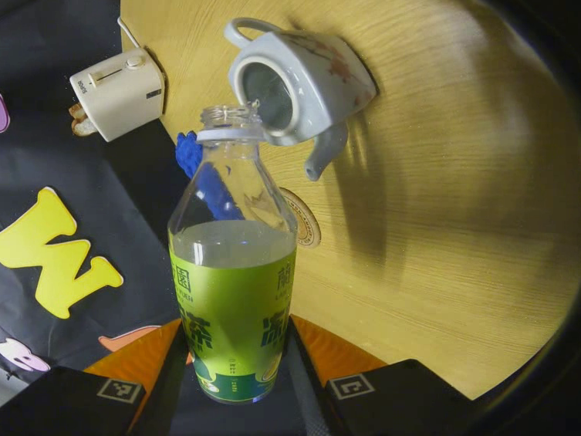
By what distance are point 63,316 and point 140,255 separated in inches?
13.12

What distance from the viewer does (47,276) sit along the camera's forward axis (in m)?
0.381

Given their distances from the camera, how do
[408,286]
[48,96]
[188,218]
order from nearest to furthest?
[188,218], [408,286], [48,96]

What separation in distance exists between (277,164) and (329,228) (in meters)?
0.097

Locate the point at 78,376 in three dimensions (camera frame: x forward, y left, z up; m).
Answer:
(0.045, 0.071, -0.068)

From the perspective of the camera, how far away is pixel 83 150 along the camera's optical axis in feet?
1.366

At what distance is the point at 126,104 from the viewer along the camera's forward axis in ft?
1.015

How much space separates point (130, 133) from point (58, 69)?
0.342 meters

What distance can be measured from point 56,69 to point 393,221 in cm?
82.3

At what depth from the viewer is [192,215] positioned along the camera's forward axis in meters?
0.089

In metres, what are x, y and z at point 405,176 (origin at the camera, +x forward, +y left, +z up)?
(0.154, -0.080, 0.031)

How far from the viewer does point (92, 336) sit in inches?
18.22

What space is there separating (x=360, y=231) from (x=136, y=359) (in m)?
0.208

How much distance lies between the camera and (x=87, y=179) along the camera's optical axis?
0.431m

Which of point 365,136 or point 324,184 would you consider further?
point 324,184

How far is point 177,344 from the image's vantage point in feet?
0.323

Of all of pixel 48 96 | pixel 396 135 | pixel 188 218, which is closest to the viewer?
pixel 188 218

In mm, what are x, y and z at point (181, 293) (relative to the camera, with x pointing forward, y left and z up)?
(95, 46, -38)

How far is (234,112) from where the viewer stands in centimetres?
9.3

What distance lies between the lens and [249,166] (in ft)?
0.325

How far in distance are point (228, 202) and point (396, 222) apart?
0.144 meters

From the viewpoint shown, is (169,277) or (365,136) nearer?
(365,136)
